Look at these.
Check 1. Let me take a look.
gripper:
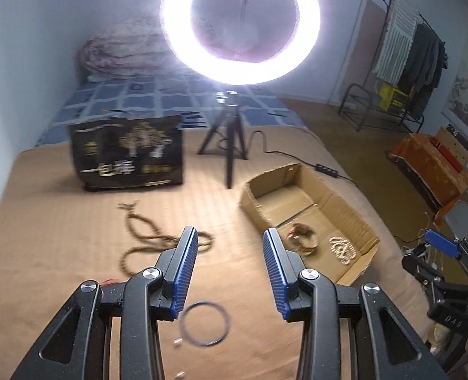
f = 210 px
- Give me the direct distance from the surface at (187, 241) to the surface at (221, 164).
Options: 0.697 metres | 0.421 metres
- 0.421 metres
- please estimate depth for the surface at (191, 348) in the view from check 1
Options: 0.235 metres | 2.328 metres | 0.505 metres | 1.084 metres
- 0.235 metres
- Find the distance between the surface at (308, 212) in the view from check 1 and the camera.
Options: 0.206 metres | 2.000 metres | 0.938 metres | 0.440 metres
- 0.440 metres
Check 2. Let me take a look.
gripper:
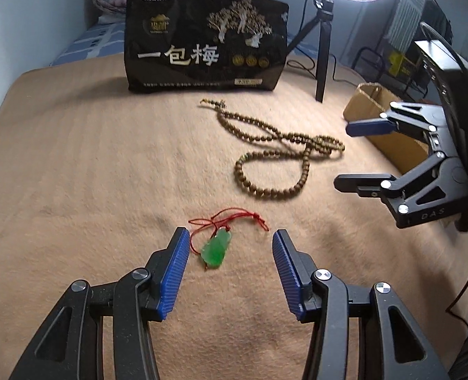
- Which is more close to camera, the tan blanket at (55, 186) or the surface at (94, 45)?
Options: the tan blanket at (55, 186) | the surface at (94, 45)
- the tan blanket at (55, 186)
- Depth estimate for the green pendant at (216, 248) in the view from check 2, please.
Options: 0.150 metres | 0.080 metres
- 0.150 metres
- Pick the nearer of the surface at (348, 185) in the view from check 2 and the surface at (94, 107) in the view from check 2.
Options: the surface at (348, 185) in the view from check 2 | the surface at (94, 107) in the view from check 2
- the surface at (348, 185) in the view from check 2
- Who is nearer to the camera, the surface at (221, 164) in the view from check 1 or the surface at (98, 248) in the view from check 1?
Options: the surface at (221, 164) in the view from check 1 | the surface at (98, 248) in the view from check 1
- the surface at (98, 248) in the view from check 1
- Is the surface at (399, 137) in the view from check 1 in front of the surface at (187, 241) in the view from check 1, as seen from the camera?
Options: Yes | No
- No
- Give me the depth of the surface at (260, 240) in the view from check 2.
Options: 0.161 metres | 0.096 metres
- 0.161 metres
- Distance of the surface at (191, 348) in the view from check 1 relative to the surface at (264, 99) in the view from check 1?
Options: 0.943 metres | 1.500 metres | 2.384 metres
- 0.943 metres
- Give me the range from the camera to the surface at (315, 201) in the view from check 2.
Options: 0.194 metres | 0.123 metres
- 0.194 metres
